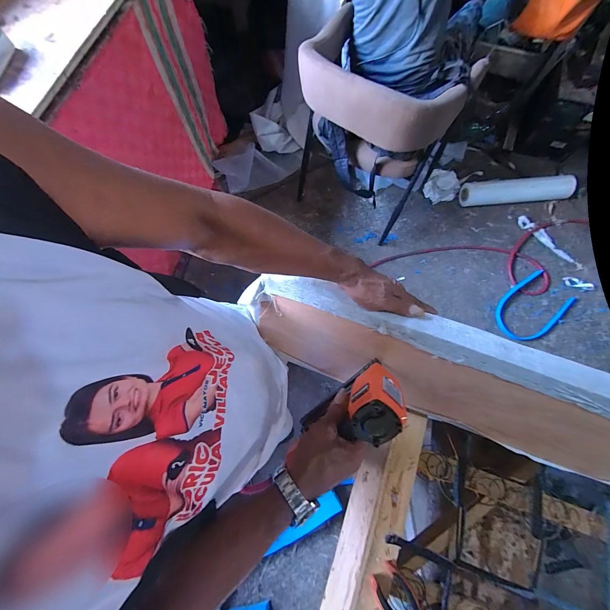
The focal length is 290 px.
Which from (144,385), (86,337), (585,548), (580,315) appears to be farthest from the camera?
(580,315)

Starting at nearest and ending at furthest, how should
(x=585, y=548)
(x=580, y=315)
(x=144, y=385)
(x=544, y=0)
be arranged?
(x=144, y=385) → (x=544, y=0) → (x=585, y=548) → (x=580, y=315)

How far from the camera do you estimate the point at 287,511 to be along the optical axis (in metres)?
0.34

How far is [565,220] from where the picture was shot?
4.463 ft

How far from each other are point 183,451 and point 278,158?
1.49 m

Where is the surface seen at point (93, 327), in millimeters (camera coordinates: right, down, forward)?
(-130, 14, 177)

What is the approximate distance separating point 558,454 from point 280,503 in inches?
19.64

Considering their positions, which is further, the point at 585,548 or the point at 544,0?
the point at 585,548

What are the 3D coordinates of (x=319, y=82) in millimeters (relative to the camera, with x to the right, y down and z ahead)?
(42, -642, 831)

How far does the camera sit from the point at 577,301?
50.26 inches

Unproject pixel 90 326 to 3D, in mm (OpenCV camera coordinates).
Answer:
(-130, 13, 176)

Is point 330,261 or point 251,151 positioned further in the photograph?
point 251,151

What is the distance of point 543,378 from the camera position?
1.337 ft

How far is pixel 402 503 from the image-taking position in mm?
527

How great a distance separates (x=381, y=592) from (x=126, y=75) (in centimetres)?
144.6

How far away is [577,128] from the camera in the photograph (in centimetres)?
127.8

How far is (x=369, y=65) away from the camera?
93.6 centimetres

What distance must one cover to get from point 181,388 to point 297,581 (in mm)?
1210

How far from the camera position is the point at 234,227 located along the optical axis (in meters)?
0.33

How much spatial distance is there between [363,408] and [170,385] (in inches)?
8.78

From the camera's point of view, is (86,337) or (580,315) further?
(580,315)

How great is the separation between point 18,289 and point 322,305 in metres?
0.36

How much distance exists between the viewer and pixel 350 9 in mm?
900
